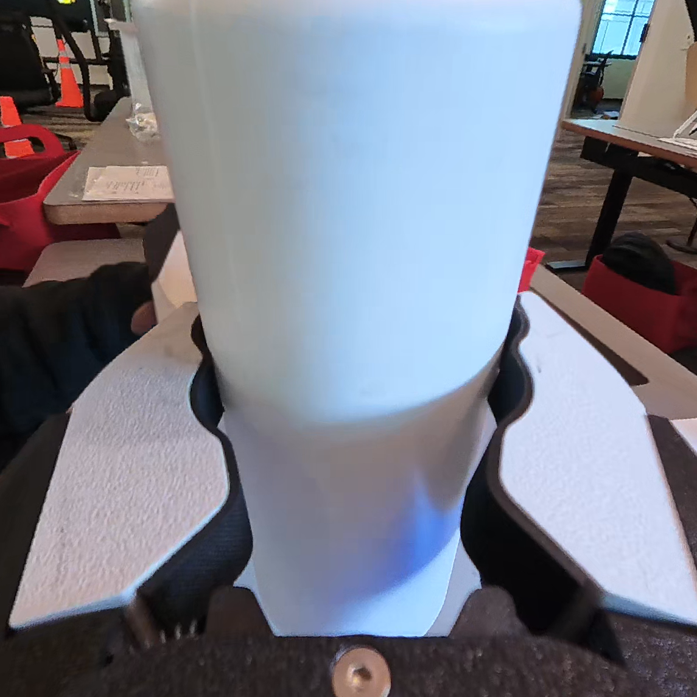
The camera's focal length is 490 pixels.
the surface at (145, 149)/the surface at (496, 97) farther from lens:
The surface at (145, 149)
less depth (the surface at (548, 293) vs the surface at (199, 156)):
The surface at (199, 156)
the surface at (500, 278) distance from lens:
86 mm
farther from camera (the surface at (20, 185) vs the surface at (330, 181)):
The surface at (20, 185)
spatial distance the surface at (548, 293) to the surface at (500, 278):
681 mm
true distance the surface at (496, 97) to the surface at (199, 156):
42 mm
